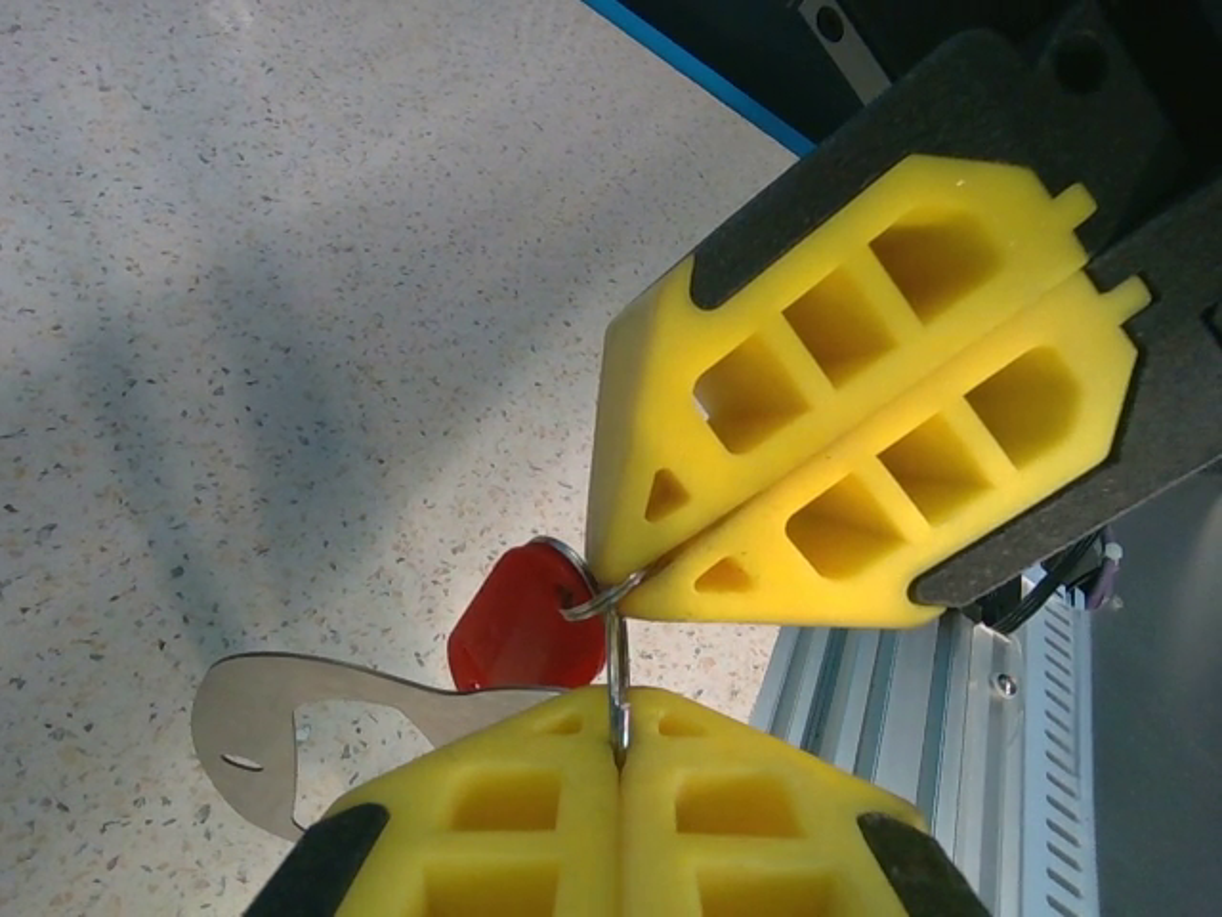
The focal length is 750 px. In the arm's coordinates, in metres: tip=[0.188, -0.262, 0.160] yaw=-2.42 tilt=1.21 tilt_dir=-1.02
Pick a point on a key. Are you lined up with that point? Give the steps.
Key: at (520, 625)
Where the gripper would land if it went straight down: (388, 909)
Error right in the picture ~ -0.011 m (as if seen from straight overhead; perspective puts the point's pixel right of the landing spot)
Error up in the picture ~ 0.018 m
Picture right, in the arm's axes = (cos(yaw), sin(yaw)) = (cos(-2.42), sin(-2.42)) = (-0.751, -0.661)
Picture up, in the arm's axes = (-sin(yaw), cos(yaw)) = (0.661, -0.751)
Move = error right * picture right + error up * picture up = -0.011 * (-0.751, -0.661) + 0.018 * (0.661, -0.751) = (0.020, -0.006) m
Target = tip + move = (0.188, -0.262) + (0.020, -0.006) = (0.208, -0.268) m
Distance to move = sqrt(0.020**2 + (-0.006)**2) = 0.021 m
Lined up (within 0.02 m)? 0.021 >= 0.02, so no
